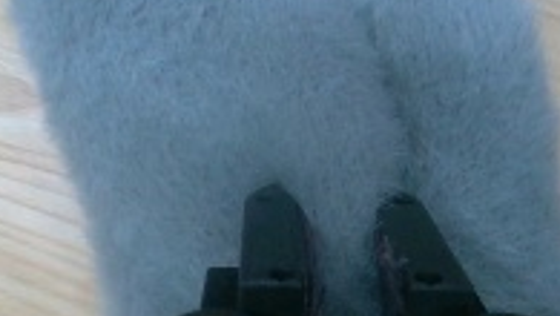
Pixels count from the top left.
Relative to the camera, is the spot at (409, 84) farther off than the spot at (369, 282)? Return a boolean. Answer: True
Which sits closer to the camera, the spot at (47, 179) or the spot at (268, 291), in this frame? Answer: spot at (268, 291)
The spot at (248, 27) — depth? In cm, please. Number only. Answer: 11.7
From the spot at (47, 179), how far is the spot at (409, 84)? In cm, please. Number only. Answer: 8.2
